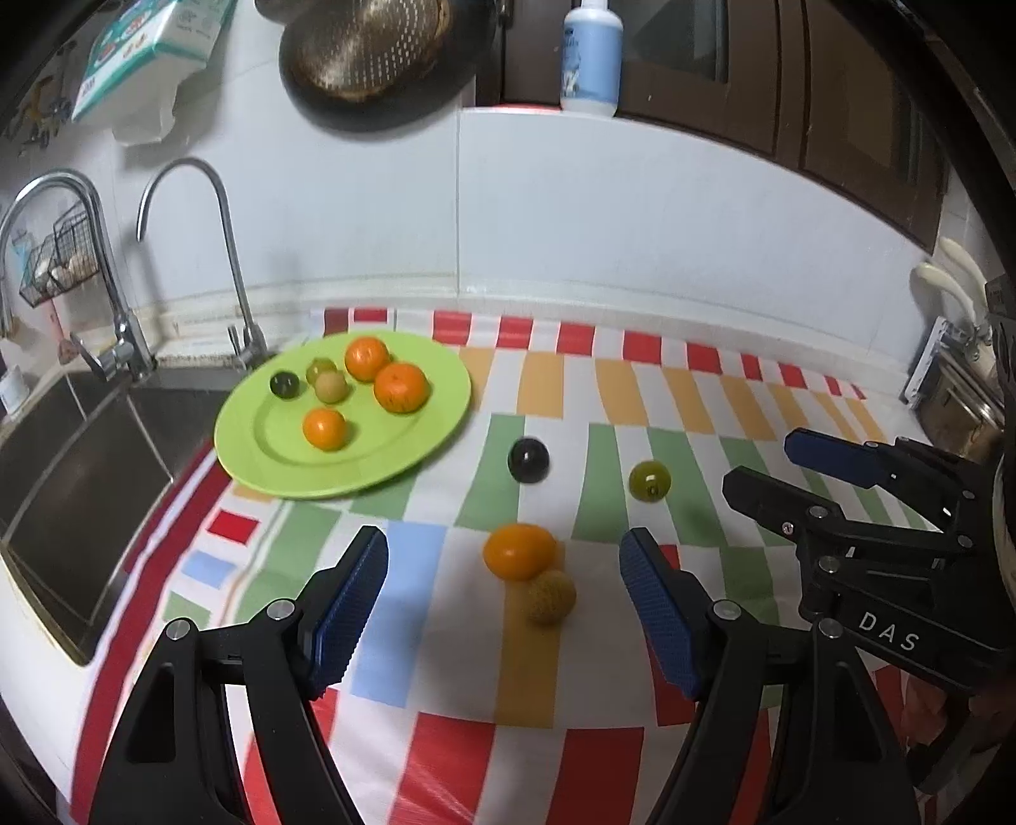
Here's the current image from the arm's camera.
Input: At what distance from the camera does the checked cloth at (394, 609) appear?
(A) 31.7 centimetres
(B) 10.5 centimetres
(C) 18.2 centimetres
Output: C
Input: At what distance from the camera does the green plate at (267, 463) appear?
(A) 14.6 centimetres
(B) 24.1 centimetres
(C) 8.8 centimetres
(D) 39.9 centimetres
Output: B
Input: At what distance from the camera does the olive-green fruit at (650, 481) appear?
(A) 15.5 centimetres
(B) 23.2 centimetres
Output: B
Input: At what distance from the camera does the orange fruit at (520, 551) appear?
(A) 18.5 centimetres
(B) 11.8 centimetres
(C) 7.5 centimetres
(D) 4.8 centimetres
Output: A
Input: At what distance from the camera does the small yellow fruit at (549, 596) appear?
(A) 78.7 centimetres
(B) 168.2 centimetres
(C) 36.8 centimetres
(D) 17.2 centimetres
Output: D
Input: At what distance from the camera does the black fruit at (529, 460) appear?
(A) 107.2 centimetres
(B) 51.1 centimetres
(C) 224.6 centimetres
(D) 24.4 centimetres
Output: D
